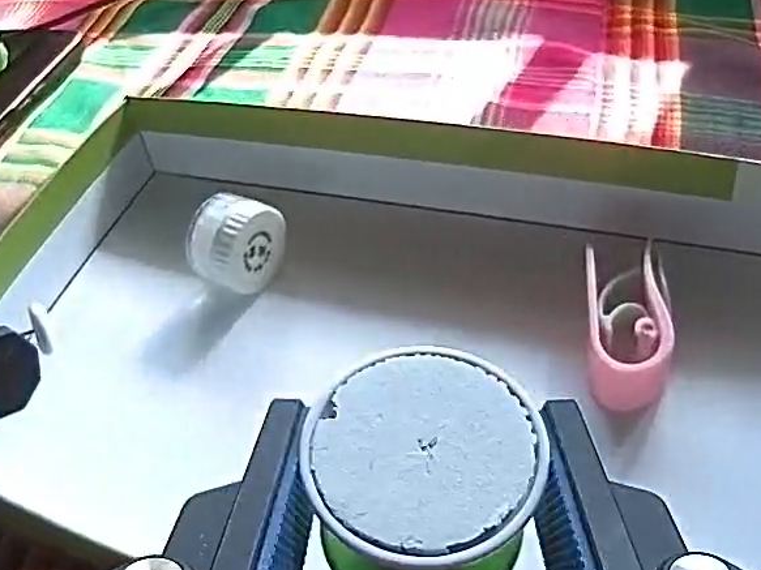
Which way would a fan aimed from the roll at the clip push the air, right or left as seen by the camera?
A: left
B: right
B
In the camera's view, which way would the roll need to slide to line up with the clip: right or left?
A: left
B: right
B
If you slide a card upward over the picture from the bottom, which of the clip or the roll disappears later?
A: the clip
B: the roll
B
